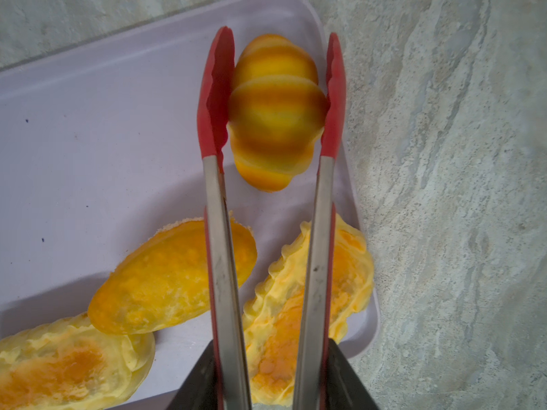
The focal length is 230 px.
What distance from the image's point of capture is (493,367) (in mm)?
208

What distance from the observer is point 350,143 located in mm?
186

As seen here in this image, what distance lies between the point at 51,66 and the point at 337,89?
19.6 cm

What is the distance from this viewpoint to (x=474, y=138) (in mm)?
188

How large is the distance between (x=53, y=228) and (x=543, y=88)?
39.7 cm

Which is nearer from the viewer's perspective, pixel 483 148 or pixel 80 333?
pixel 80 333

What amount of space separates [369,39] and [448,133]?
9.2 cm

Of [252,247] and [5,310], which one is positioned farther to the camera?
[5,310]

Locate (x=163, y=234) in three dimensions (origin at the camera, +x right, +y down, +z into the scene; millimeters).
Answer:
(-70, 18, 144)

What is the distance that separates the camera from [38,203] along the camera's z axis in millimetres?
179

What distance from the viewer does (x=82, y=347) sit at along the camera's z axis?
15.2 centimetres

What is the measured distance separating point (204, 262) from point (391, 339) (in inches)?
7.19

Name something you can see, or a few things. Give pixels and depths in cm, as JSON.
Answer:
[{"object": "tray", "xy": [61, 142], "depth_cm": 17.6}, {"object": "blurred bun", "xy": [275, 106], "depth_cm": 12.9}]

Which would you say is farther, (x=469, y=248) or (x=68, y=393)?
(x=469, y=248)

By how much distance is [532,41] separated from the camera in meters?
0.18

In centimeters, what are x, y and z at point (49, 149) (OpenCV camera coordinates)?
(-17.0, -3.9, 17.6)

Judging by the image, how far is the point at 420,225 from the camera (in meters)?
0.19

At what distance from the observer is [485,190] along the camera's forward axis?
0.632ft
